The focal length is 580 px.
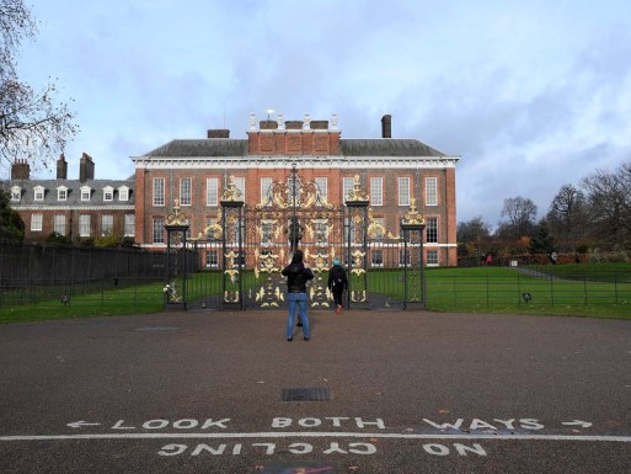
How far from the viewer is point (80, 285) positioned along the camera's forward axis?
27.9 m

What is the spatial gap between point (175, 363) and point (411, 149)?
49012 millimetres

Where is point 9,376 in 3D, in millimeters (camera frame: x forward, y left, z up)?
(7808, 4187, -1900)

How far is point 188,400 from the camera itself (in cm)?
637

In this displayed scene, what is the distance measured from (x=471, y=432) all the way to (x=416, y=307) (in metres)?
13.6

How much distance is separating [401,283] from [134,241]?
1204 inches

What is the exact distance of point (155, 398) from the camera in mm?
6482

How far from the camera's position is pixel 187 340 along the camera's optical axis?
37.4 feet

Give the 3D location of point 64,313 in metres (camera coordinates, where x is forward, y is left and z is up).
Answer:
(17.69, 7.75, -2.35)

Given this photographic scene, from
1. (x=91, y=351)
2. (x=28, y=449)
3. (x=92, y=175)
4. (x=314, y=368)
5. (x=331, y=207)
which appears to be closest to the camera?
(x=28, y=449)

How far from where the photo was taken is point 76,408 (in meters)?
6.05

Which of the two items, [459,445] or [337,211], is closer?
[459,445]

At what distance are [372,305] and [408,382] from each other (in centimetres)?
1189

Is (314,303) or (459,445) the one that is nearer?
(459,445)

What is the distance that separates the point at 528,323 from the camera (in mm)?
14984

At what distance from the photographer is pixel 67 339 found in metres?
11.8

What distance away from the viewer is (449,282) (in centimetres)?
3566

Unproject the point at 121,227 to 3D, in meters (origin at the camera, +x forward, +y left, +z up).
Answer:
(62.04, 21.00, 1.07)

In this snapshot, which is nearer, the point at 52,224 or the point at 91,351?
the point at 91,351

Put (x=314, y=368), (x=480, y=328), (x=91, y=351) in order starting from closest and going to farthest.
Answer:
(x=314, y=368), (x=91, y=351), (x=480, y=328)

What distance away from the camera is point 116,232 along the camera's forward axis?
61317 mm

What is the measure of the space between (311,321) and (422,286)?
497 cm

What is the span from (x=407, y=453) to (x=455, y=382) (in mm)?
3006
